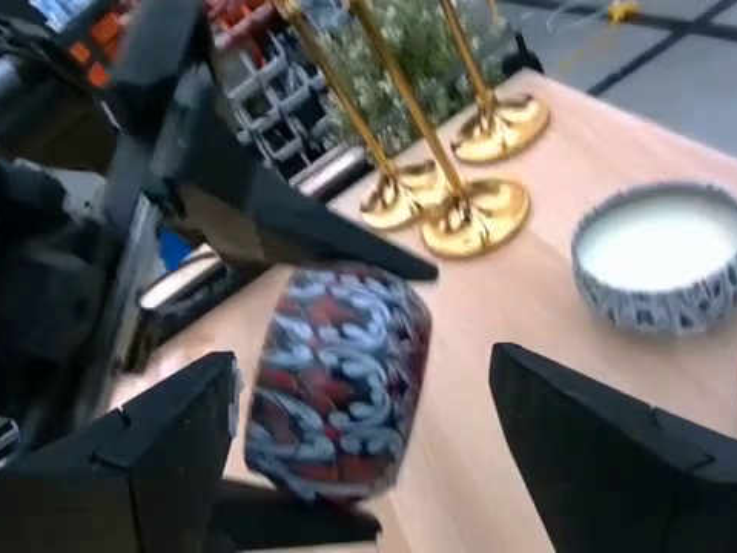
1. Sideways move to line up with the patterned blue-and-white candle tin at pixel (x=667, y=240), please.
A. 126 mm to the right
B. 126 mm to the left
A
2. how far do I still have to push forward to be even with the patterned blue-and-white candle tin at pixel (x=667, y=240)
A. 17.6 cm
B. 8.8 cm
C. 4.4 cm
B
